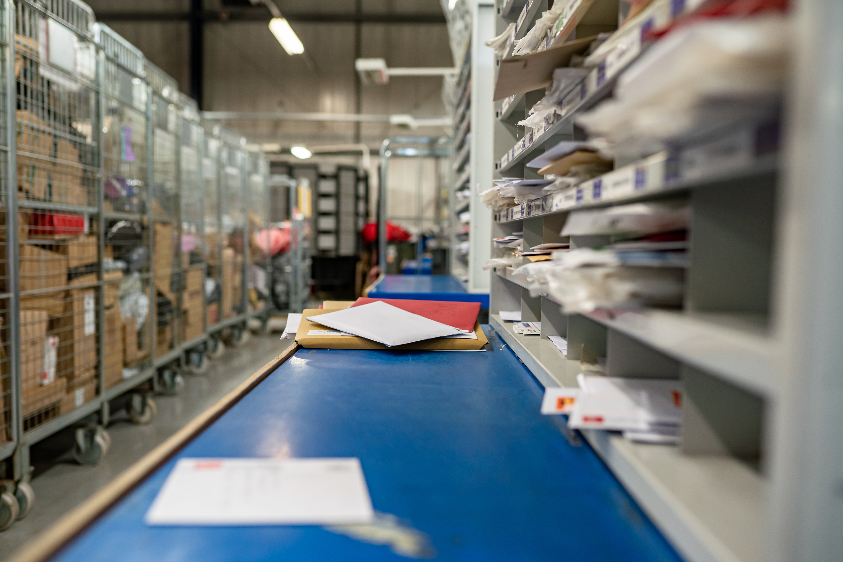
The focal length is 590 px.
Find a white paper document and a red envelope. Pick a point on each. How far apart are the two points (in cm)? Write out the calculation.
White paper document: at (263, 492), depth ≈ 56.0 cm
Red envelope: at (434, 310), depth ≈ 123.5 cm
Gap across the image ≈ 22.6 cm
Depth gap = 123.5 - 56.0 = 67.5 cm
Total distance = √(gap across the image² + depth gap²) = √(22.6² + 67.5²) = 71.2 cm
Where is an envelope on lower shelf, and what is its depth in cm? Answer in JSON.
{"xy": [375, 345], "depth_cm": 109.1}
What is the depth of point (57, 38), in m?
1.630
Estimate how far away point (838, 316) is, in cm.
41.0
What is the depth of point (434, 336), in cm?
107.8
